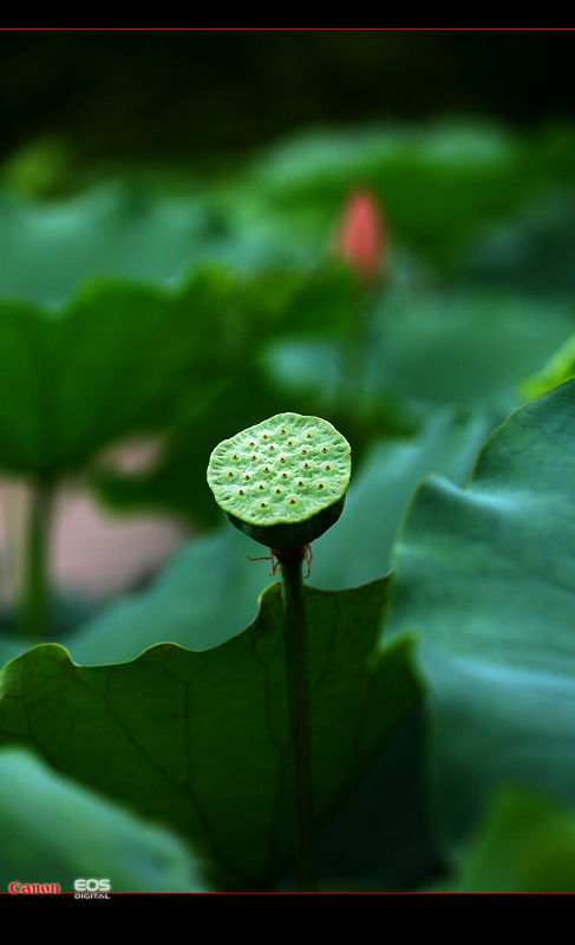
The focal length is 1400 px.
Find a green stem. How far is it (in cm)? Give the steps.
Position in the image: (300, 716)
Edge pixels: (291, 553), (307, 891)
Span in pixels = √((307 - 291)² + (891 - 553)²) = 338 px
Real span ≈ 18.5 cm
Depth = focal length × real span / span in pixels = 1400 × 18.5 / 338 = 76.6 cm
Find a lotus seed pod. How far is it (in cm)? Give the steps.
Position in the image: (282, 480)
Edge pixels: (216, 500), (350, 458)
Span in pixels = √((350 - 216)² + (500 - 458)²) = 140 px
Real span ≈ 7.2 cm
Depth = focal length × real span / span in pixels = 1400 × 7.2 / 140 = 72.0 cm
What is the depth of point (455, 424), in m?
1.12
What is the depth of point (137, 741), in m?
0.88
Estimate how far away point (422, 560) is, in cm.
73.5
